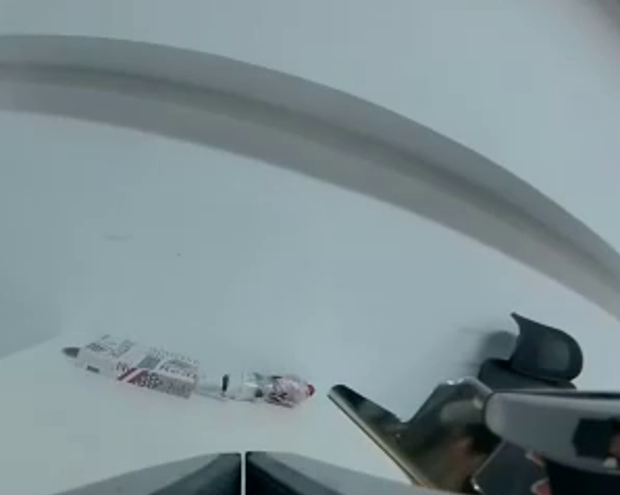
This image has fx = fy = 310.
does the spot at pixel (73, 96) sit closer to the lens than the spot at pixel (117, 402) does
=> no
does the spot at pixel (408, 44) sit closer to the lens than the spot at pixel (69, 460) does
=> no
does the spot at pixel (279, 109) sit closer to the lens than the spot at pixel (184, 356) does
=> no
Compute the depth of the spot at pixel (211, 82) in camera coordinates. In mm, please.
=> about 732 mm
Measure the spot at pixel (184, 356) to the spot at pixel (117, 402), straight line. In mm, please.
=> about 273 mm
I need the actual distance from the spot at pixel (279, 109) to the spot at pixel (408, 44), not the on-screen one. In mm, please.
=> about 370 mm
